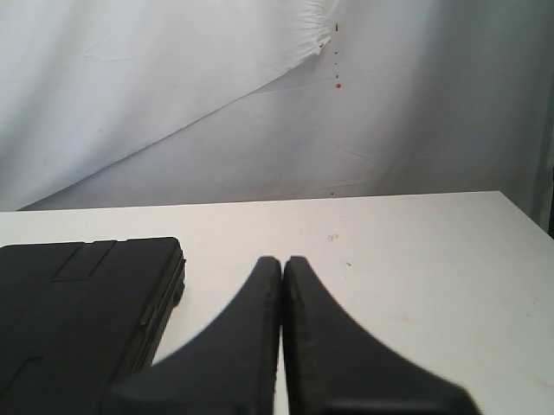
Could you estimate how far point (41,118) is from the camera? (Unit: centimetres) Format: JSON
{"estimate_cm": 86.9}
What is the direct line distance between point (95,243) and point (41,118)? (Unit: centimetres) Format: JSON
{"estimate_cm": 51.8}
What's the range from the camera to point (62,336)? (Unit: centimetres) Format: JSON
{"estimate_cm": 34.8}
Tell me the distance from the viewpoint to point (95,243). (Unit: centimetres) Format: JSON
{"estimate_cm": 47.9}
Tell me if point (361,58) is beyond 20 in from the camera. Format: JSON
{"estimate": true}
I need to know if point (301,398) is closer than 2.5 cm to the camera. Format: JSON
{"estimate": false}
